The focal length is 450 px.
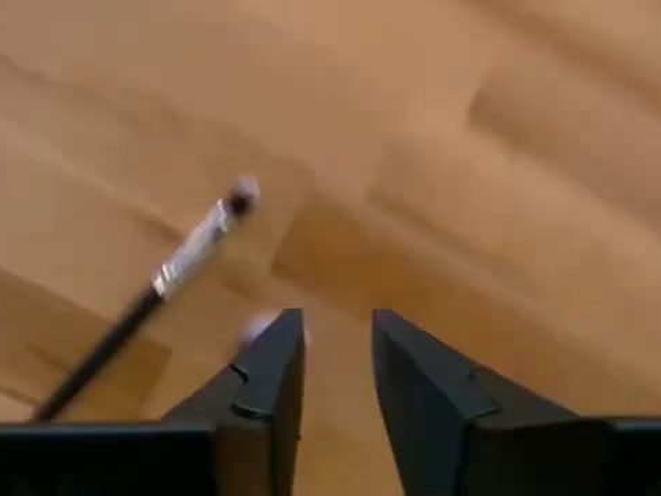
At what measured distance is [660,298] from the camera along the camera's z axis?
211mm

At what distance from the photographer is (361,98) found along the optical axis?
0.179 m

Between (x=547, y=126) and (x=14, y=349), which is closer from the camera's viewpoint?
(x=14, y=349)

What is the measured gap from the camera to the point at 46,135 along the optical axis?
6.22 inches

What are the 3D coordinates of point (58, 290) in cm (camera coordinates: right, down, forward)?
(-10.2, 1.6, 16.1)

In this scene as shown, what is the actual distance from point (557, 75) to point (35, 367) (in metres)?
0.241

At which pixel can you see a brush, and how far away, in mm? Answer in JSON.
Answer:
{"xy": [149, 295], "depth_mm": 167}

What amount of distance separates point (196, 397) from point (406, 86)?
0.156m

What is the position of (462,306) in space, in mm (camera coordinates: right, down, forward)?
(55, 25, 192)

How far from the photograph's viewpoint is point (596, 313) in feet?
0.672

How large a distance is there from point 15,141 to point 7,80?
0.022 meters

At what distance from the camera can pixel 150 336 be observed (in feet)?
0.551

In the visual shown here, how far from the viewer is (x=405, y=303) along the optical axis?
7.36 inches

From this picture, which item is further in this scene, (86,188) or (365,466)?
(365,466)

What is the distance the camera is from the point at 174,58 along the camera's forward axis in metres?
0.165

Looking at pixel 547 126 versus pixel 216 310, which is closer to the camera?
pixel 216 310

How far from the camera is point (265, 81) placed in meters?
0.172

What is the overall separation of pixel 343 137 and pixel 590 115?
0.109m
